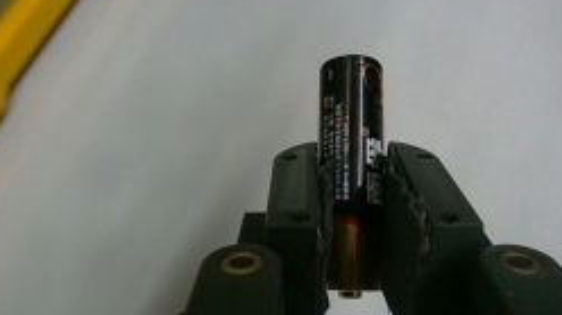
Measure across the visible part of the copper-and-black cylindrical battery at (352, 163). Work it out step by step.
True size ≈ 5.5 cm
Edge pixels: (352, 55), (352, 295)
Apparent size = 295 - 55 = 240 px
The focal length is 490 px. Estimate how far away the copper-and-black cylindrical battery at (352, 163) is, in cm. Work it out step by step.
Distance from the camera = focal length * true size / apparent size = 490 * 5.5 / 240 = 11.2 cm
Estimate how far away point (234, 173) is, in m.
0.199
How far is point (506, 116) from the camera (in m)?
0.211
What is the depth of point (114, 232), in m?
0.190
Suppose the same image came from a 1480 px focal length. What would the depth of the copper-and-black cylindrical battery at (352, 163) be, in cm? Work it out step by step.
Distance from the camera = focal length * true size / apparent size = 1480 * 5.5 / 240 = 33.9 cm
